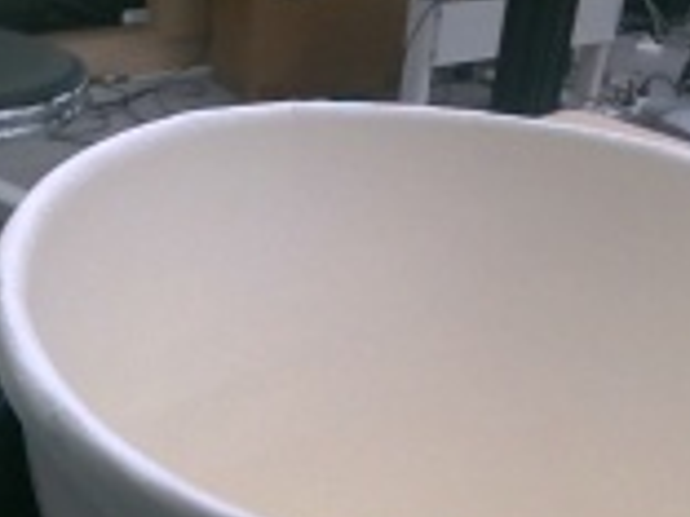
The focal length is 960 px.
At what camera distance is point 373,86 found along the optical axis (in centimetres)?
282.5

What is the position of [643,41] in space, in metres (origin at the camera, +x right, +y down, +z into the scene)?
(1.145, -0.826, 3.736)

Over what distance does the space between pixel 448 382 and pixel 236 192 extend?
29mm

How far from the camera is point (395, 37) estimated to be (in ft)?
9.149

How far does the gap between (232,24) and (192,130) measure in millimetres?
2741

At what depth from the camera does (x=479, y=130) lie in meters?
0.097

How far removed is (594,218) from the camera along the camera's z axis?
0.092 m

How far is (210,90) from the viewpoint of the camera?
276.9 cm

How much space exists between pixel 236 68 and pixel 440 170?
273.3 cm

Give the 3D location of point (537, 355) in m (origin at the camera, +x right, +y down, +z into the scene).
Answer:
(0.019, 0.010, 0.096)

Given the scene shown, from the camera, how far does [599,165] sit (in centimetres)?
9.3

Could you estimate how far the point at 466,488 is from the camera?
0.102 m

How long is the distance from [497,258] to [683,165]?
20 mm

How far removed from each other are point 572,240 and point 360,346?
0.079ft

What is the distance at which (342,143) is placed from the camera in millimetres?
96

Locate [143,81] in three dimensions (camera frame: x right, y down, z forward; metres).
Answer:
(-0.574, -0.501, 2.795)

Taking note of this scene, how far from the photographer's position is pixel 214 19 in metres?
2.836
